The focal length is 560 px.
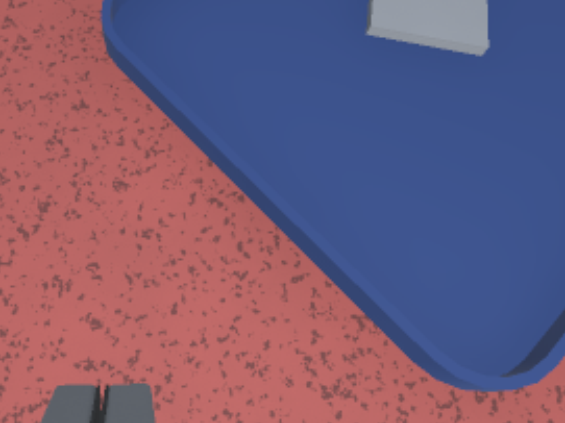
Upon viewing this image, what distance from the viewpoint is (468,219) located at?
0.281 metres

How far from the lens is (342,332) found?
10.02 inches

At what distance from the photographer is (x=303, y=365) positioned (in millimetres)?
246

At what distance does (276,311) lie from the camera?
25.1 cm

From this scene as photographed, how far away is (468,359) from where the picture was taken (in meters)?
0.260

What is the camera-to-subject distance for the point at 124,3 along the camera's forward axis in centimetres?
28.2

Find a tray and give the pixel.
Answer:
(453, 140)

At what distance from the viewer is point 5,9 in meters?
0.269
